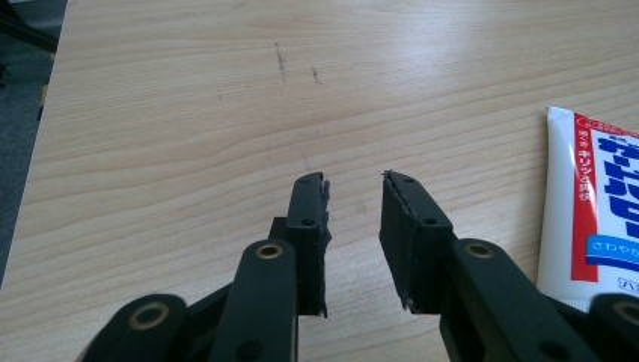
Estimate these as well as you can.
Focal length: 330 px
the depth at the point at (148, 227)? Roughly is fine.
Approximately 16 centimeters.

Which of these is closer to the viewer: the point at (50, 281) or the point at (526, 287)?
The point at (526, 287).

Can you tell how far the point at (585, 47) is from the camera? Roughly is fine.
Approximately 23 centimeters.

